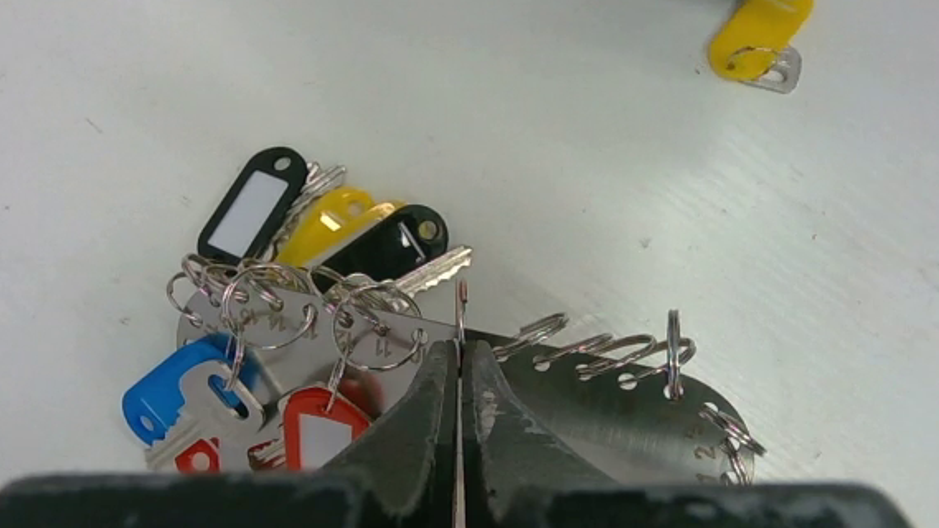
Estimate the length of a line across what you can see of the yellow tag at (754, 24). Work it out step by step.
Physical size ≈ 2.2 cm
Opposite edges: (736, 11), (785, 48)
Size in the image = sqrt((785 - 736)^2 + (48 - 11)^2) = 61 px
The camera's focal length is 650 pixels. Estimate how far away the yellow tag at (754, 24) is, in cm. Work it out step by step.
Distance = focal length * physical size / size in the image = 650 * 2.2 / 61 = 23.4 cm
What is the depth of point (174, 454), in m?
0.179
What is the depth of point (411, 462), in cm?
8.1
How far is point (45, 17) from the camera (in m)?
0.228
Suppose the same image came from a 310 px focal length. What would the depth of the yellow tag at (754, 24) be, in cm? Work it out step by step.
Distance = focal length * physical size / size in the image = 310 * 2.2 / 61 = 11.2 cm
